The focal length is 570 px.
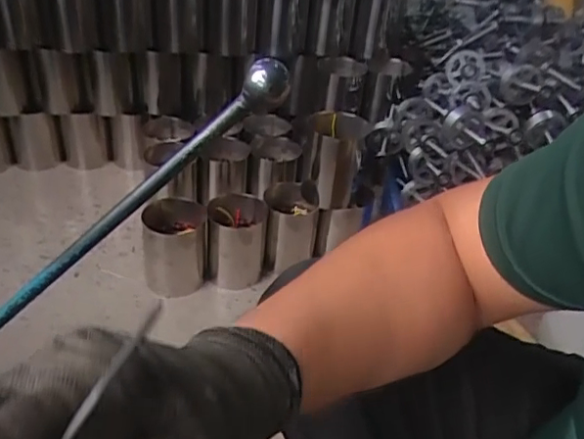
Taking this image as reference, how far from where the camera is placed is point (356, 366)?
370mm

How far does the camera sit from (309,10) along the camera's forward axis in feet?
4.688

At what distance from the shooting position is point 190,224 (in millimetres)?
1199

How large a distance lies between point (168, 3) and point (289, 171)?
0.447 metres

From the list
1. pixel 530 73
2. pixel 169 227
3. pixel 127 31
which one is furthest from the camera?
pixel 127 31

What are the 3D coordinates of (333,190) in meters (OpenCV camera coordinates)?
(0.088, -0.062, 1.217)

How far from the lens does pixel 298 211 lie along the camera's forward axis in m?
1.236

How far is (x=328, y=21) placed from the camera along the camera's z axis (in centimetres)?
143.7

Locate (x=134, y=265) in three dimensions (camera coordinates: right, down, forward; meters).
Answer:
(-0.352, 0.102, 1.264)

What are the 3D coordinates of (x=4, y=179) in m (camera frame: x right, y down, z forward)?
(-0.729, -0.100, 1.435)

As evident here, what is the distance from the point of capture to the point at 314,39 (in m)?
1.525

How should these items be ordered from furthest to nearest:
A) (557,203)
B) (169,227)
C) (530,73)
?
(169,227)
(530,73)
(557,203)

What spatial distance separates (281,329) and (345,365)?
2.00 inches

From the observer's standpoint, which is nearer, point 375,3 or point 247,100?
point 247,100

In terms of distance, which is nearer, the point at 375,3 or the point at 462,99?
the point at 462,99

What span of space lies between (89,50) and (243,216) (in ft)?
1.808

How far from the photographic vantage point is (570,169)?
0.322m

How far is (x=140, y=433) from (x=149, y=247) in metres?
0.922

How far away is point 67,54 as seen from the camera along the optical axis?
130.5 centimetres

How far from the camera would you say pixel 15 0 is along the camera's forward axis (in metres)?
1.203

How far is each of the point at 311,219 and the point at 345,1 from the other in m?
0.642

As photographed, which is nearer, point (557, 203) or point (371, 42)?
point (557, 203)

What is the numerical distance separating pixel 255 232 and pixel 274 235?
0.053 metres
